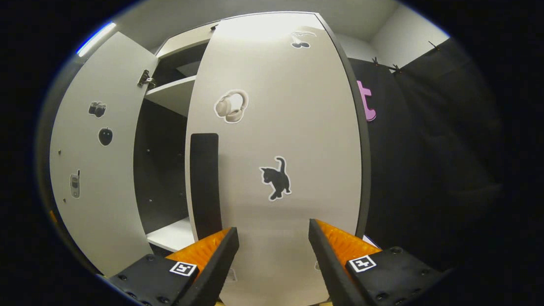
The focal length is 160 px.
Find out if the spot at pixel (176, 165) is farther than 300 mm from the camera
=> Yes
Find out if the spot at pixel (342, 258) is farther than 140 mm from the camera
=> No
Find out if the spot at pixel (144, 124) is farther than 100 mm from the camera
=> Yes
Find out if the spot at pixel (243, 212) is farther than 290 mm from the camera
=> No
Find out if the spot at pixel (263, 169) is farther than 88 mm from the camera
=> Yes
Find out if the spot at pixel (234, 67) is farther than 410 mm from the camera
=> No
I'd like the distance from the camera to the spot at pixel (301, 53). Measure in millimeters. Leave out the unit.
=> 223
